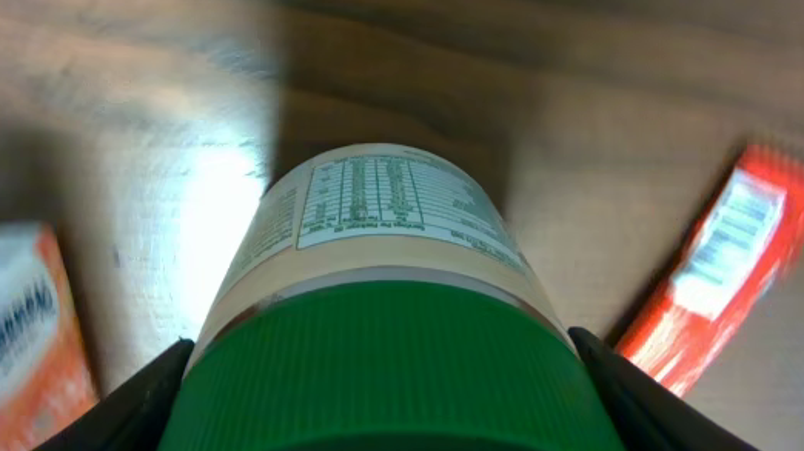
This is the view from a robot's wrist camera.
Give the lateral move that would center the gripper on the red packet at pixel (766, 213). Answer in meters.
0.098 to the right
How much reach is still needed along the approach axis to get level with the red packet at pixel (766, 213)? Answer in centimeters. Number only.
4.0
